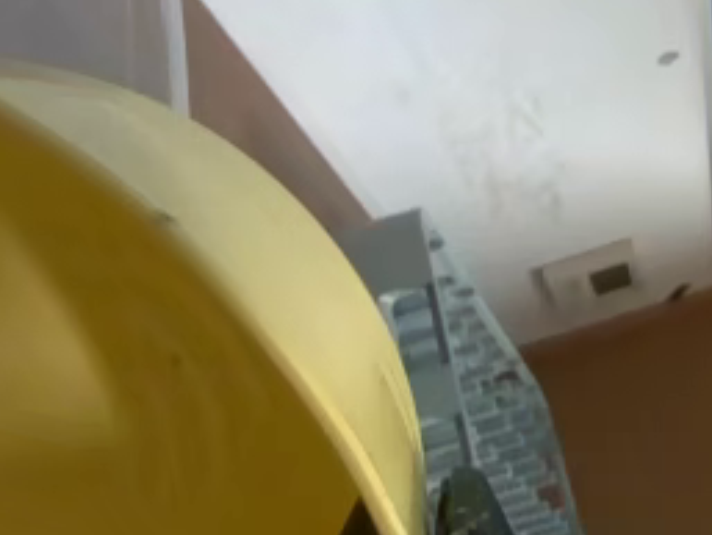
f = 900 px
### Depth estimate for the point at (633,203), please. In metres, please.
0.995

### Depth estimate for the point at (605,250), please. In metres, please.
1.075

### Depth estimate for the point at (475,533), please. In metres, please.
0.077

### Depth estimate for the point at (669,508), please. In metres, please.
1.078

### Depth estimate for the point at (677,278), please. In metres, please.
1.169

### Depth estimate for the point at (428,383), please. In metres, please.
0.601

